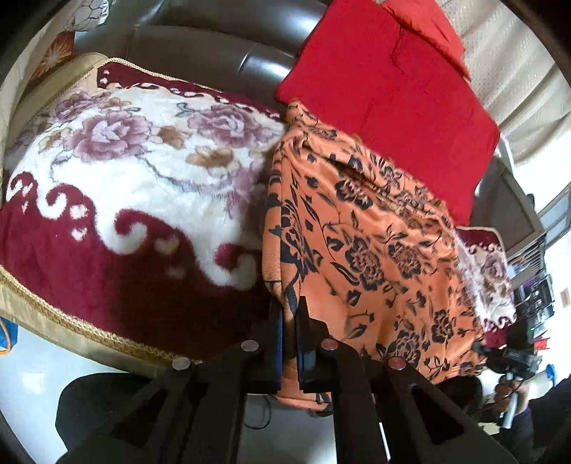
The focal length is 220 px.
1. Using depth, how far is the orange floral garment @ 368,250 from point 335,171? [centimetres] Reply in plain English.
Straight line: 11.1 centimeters.
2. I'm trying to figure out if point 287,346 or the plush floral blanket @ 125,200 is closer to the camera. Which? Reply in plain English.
Point 287,346 is nearer.
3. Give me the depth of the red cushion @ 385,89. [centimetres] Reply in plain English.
The red cushion @ 385,89 sits about 44.2 centimeters away.
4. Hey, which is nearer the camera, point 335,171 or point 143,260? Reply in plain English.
It's point 143,260.
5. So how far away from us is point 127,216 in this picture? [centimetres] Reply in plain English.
Looks like 16.4 centimeters.
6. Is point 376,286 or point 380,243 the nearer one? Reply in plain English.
I'd say point 376,286.
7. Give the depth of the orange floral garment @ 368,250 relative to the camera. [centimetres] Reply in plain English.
About 25.9 centimeters from the camera.
